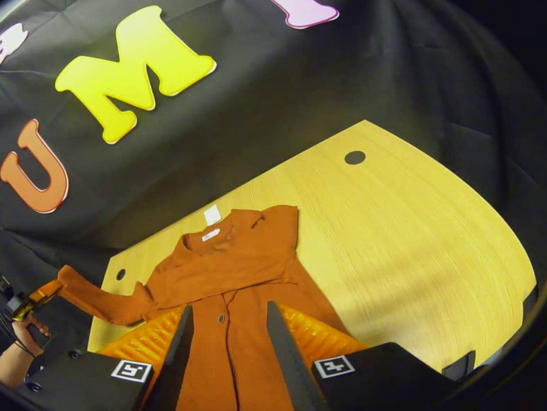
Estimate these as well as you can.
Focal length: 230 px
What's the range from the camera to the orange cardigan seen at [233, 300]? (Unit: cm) 40.1 cm.
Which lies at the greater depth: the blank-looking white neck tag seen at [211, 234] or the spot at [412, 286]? The blank-looking white neck tag seen at [211, 234].
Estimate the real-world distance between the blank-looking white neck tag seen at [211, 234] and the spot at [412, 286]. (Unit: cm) 49.0 cm.
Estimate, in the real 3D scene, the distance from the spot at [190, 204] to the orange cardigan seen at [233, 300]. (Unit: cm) 40.2 cm.
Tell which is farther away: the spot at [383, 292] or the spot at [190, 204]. The spot at [190, 204].
